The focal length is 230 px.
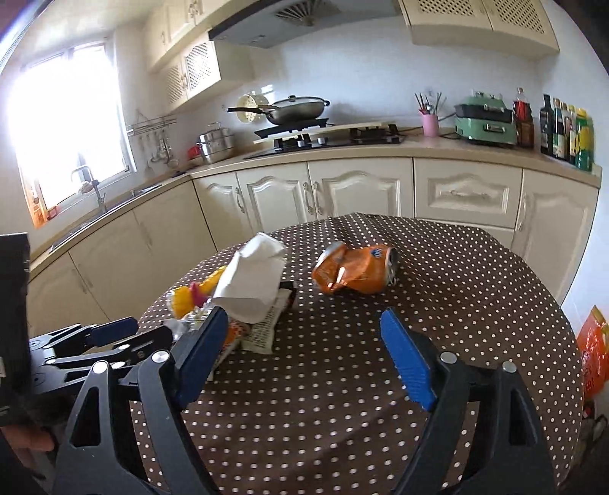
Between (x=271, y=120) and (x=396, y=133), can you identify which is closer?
(x=396, y=133)

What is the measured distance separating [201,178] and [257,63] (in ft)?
3.042

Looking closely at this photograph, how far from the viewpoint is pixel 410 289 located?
0.241 meters

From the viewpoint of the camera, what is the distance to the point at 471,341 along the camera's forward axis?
6.35 inches

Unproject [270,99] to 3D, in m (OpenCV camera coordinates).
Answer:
(-0.217, -1.021, 1.370)

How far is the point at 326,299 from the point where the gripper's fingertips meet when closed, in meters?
0.143

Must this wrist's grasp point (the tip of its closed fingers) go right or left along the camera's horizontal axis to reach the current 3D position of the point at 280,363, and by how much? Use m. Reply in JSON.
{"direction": "left", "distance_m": 0.022}

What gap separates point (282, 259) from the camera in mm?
231

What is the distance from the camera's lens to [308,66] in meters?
1.128

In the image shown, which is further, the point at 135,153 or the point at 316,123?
the point at 135,153

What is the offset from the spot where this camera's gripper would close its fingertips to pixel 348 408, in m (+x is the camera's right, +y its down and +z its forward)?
(0.034, 0.085, 0.018)

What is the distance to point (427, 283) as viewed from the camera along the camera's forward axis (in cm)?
24.3

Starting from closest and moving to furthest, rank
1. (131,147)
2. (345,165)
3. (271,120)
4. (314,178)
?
(345,165) → (314,178) → (271,120) → (131,147)

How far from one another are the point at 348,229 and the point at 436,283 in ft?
0.641

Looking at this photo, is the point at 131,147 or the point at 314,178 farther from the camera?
the point at 131,147

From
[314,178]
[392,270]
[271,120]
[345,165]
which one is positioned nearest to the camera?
[392,270]

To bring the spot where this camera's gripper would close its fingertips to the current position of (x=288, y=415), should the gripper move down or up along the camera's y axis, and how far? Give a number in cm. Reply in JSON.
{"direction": "down", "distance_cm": 9.5}

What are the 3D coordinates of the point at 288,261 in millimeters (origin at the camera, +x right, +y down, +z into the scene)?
(-21, 18, 357)

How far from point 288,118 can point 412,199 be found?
2.370 feet

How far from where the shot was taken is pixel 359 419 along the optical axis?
136 mm

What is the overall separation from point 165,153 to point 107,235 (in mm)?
1019

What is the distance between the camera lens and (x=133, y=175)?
1.392m

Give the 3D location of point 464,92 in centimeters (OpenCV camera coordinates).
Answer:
(83.8, -80.9, 78.7)

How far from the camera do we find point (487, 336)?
0.158m

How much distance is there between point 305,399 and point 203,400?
95mm

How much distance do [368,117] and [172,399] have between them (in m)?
1.410

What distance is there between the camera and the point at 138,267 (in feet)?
3.464
